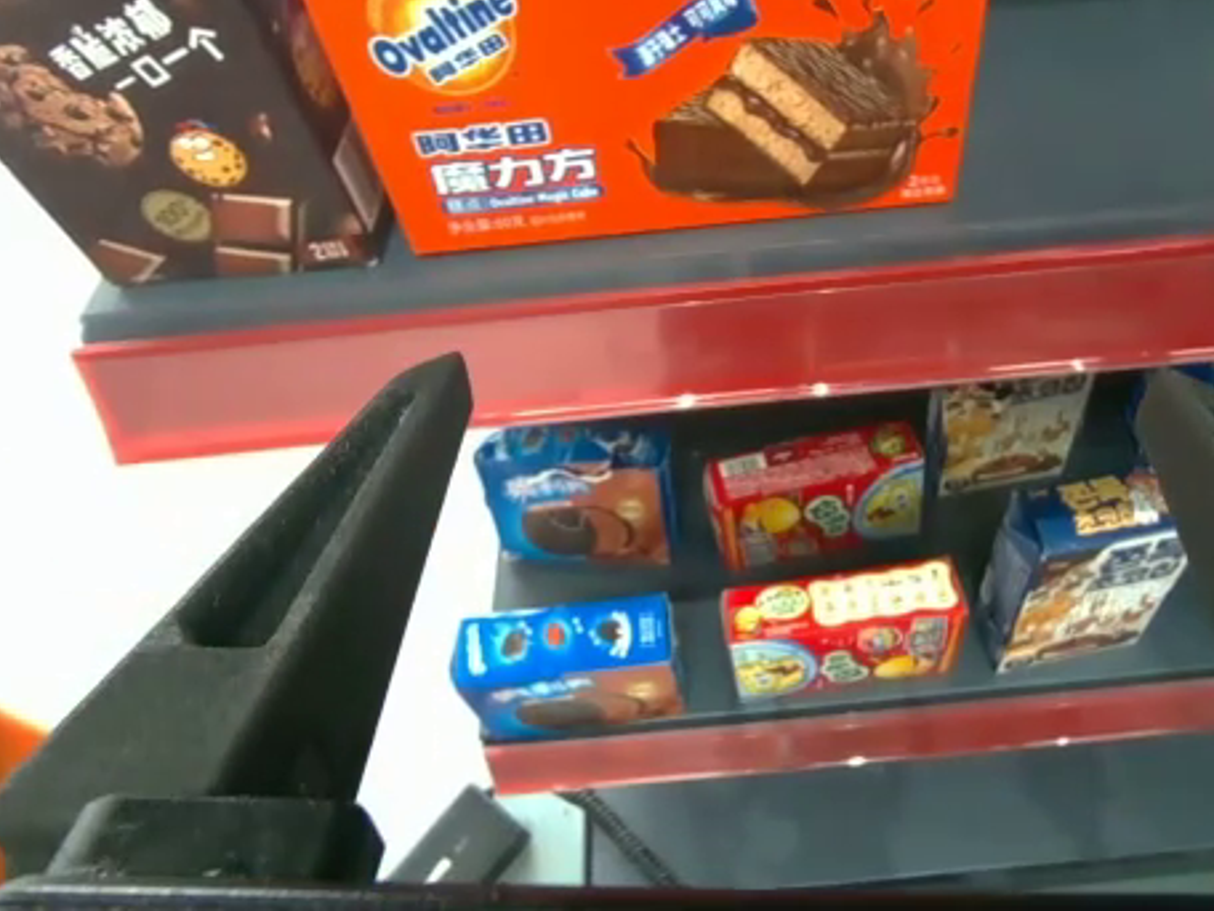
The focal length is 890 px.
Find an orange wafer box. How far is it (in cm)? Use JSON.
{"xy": [613, 94], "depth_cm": 23.3}
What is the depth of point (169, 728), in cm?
7.2
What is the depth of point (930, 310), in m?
0.267
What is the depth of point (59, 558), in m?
1.222
